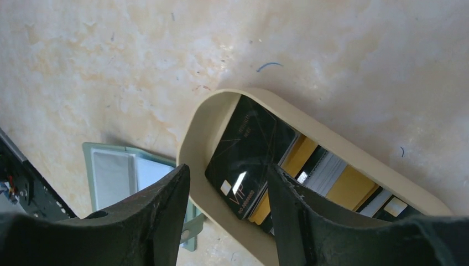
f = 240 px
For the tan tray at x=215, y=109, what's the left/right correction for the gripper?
1.0 cm to the left
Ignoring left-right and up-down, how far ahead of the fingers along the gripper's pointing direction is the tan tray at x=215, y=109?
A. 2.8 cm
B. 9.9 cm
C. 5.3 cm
C.
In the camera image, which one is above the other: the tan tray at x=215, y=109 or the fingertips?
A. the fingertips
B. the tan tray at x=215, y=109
B.
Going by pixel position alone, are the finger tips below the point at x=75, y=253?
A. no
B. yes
A.
